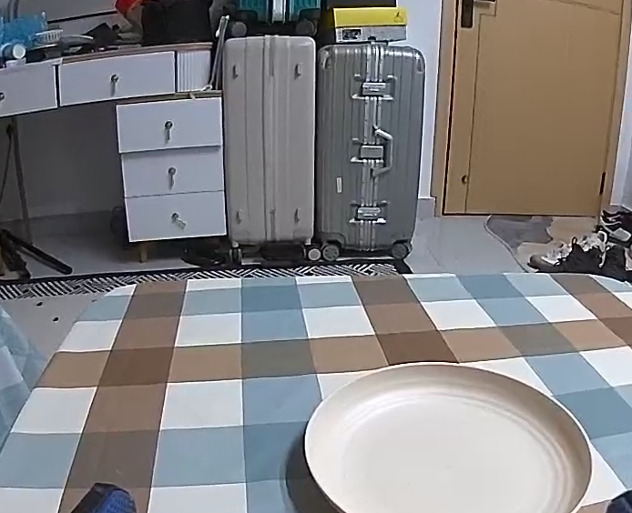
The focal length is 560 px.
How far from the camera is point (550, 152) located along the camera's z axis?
2499 millimetres

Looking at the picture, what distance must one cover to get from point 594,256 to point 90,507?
1983mm

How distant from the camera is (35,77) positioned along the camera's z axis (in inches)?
63.68

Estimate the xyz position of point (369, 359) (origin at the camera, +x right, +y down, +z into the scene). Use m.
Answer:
(0.049, 0.095, 0.510)

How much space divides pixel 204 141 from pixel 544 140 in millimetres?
1592

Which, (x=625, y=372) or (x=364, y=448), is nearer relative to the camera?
(x=364, y=448)

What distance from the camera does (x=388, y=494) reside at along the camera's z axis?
1.119 ft

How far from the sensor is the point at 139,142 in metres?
1.766

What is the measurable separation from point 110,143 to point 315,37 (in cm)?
94.3

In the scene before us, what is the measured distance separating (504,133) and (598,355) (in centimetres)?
212.3

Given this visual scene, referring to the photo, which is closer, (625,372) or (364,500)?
(364,500)

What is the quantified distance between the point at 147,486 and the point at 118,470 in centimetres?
2.9

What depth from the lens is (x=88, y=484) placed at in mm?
350

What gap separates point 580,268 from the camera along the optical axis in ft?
5.800

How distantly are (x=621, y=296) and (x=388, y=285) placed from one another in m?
0.304

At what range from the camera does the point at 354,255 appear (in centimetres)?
198.3

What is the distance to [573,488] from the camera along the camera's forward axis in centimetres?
32.2

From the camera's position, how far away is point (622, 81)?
7.812ft

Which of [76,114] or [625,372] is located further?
[76,114]

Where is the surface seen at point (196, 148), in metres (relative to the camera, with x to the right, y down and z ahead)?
(-0.395, -0.359, 1.801)

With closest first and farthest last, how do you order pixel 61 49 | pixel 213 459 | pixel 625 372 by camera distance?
pixel 213 459 < pixel 625 372 < pixel 61 49

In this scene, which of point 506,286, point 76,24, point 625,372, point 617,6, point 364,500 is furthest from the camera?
point 617,6

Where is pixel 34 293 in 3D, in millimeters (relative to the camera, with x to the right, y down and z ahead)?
(-984, 101, 1780)
